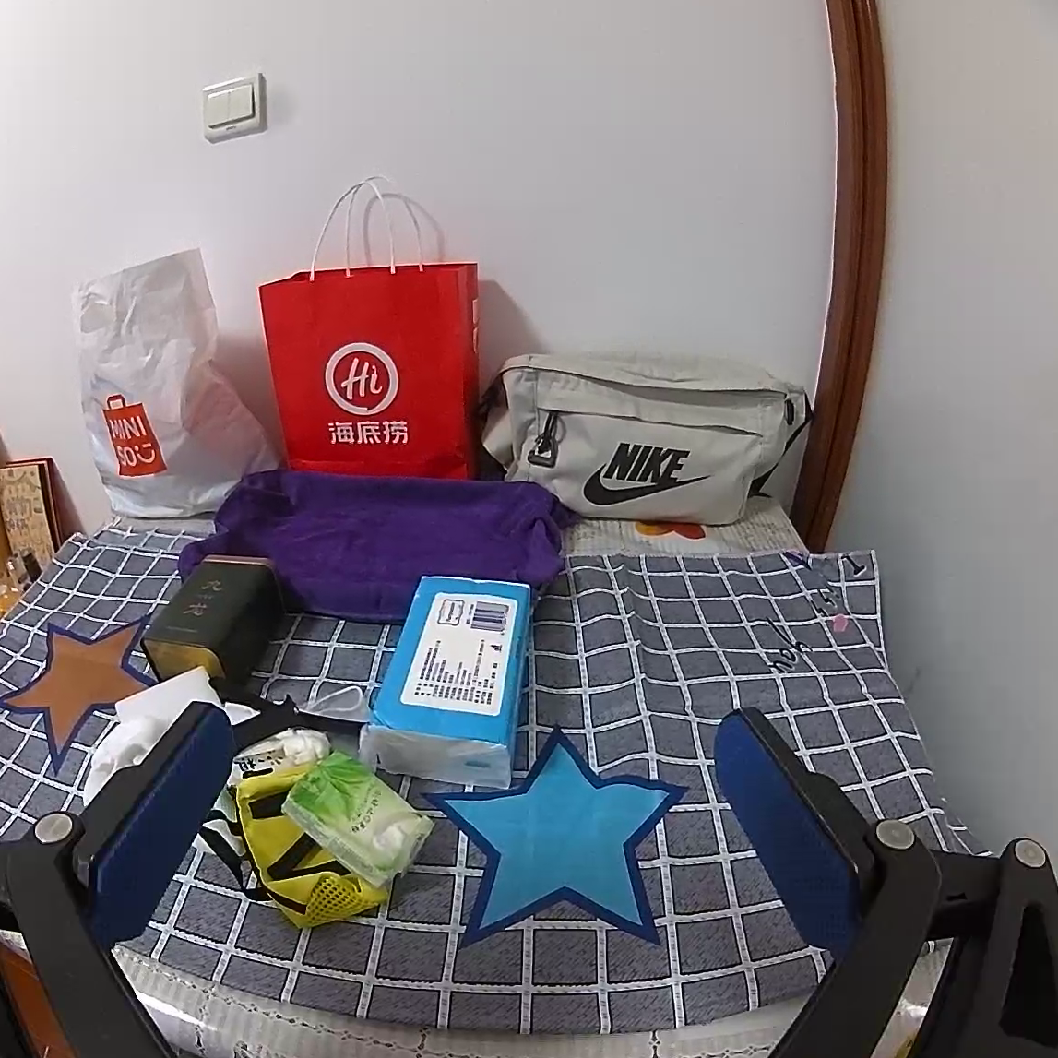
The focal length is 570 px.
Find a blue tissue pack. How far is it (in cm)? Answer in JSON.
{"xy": [445, 710], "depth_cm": 34.7}
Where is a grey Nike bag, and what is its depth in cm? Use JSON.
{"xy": [624, 435], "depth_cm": 59.5}
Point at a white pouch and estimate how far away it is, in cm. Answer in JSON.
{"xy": [173, 435], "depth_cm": 57.0}
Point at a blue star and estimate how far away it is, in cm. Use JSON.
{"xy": [563, 836], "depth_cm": 32.0}
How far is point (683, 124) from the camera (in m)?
0.52
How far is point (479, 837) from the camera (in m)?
0.32
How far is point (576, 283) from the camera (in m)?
0.65
